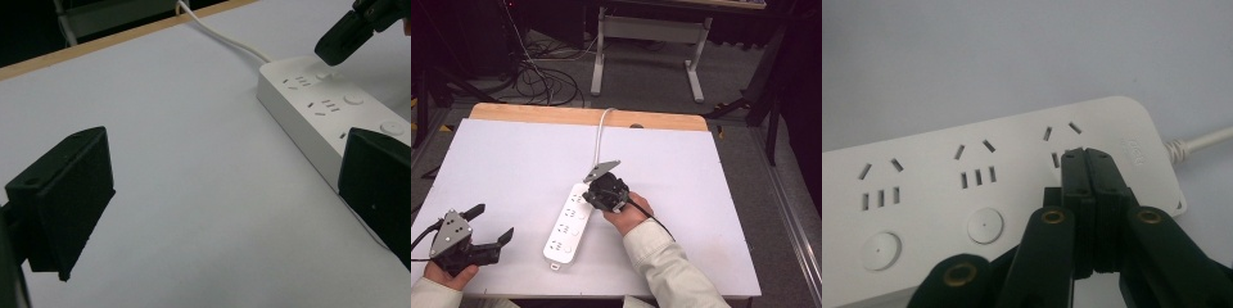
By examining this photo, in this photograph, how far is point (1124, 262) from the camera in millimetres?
66

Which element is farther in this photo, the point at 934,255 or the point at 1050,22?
the point at 1050,22

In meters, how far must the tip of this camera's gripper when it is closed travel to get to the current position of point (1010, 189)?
0.03

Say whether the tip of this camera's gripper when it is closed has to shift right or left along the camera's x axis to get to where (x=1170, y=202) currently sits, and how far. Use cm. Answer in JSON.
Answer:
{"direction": "right", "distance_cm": 4.3}

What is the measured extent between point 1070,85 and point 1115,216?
12.9 cm

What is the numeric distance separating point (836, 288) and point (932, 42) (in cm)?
15.8

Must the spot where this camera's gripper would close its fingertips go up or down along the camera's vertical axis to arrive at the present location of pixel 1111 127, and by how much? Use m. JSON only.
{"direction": "up", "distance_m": 0.019}

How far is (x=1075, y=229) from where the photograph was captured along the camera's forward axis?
0.221 ft

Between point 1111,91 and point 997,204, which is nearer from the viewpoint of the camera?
point 997,204

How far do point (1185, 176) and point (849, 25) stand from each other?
250 mm

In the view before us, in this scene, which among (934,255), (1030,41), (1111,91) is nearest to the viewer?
(934,255)

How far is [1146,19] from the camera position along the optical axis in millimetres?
202

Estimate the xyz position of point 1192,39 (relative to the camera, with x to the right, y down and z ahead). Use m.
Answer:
(0.121, -0.084, 0.192)

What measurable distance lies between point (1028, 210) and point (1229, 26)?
8.16 inches

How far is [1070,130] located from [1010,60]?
0.280ft

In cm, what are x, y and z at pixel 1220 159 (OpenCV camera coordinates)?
(11.5, 0.3, 15.6)

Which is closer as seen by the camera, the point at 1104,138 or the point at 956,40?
the point at 1104,138

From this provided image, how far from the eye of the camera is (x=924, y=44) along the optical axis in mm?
203

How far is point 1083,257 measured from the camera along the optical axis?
7.0 centimetres

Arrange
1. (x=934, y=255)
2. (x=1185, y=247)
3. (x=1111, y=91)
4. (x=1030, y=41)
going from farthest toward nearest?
(x=1030, y=41) → (x=1111, y=91) → (x=934, y=255) → (x=1185, y=247)

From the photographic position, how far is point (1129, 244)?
0.204 ft

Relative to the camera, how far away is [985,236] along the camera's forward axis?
0.12m

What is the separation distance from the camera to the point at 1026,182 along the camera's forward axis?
12.6 cm

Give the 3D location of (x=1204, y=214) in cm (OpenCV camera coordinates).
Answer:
(9.7, 3.4, 14.4)

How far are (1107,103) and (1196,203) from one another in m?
0.08

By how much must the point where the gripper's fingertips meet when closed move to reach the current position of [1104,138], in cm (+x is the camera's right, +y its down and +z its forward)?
(1.7, -1.4, 2.0)

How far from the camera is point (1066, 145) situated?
131mm
